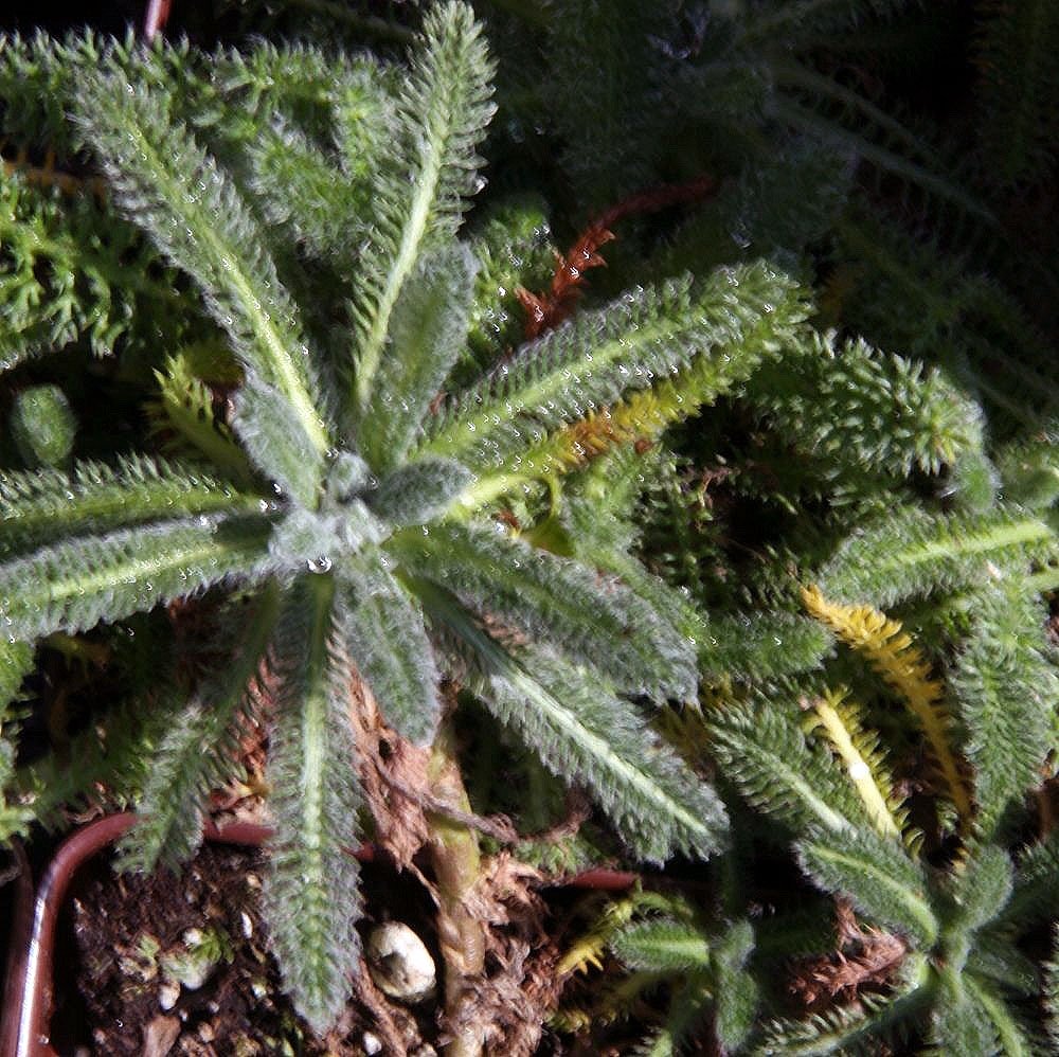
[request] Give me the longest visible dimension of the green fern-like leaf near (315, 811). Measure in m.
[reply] Approximately 0.037 metres
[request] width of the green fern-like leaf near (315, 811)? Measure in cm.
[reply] Approximately 0.7 centimetres
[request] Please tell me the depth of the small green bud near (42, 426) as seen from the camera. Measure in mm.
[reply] Approximately 166 millimetres
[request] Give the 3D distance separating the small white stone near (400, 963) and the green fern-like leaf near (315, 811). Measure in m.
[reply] Approximately 0.031 metres
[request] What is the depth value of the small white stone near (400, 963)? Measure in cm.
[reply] Approximately 17.6 centimetres
